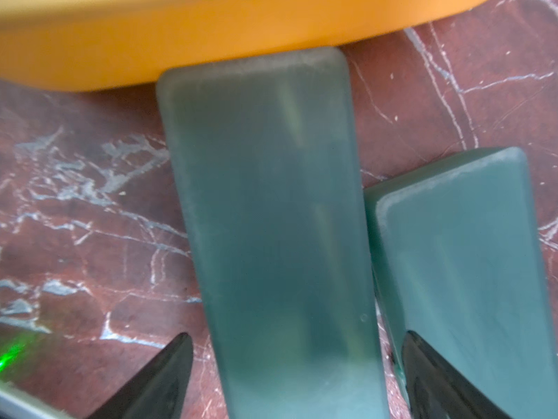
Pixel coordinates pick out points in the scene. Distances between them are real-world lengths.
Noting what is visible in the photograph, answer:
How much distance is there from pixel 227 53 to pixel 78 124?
0.250 feet

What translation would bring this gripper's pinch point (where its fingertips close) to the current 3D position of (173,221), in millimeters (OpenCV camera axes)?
(-56, -45, 19)

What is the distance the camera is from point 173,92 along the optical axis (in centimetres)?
8.1

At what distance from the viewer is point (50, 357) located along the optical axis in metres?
0.120

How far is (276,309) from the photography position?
0.092 m

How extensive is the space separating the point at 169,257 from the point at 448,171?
127mm

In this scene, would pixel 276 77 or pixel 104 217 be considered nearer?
pixel 276 77

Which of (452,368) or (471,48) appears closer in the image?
(452,368)

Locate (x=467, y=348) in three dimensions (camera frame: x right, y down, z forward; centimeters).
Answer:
(8.3, 5.7, 9.7)

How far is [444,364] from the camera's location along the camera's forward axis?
2.79 inches

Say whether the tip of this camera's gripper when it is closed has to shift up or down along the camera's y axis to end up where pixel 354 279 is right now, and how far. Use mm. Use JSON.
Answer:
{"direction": "up", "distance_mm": 24}

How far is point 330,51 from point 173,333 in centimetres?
13.5

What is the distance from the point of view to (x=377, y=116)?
110 millimetres

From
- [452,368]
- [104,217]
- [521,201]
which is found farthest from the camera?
[104,217]

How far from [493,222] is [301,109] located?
0.089 metres

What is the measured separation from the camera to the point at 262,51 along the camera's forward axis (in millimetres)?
81

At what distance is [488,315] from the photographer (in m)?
0.095

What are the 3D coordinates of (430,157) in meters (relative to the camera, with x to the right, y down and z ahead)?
(0.077, -0.025, 0.113)

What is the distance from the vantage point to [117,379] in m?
0.122

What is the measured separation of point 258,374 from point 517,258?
11.7 centimetres

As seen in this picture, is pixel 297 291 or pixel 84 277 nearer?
pixel 297 291

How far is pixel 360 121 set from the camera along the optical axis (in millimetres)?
110

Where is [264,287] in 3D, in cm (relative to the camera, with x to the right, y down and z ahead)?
(-0.5, 2.8, 9.1)

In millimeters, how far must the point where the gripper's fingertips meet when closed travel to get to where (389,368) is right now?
71

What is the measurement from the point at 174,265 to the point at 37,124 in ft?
0.262

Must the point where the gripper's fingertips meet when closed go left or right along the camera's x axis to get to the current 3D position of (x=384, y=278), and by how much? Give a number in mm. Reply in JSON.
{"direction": "right", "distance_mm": 37}

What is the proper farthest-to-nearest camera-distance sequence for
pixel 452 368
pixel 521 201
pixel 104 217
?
pixel 104 217 → pixel 521 201 → pixel 452 368
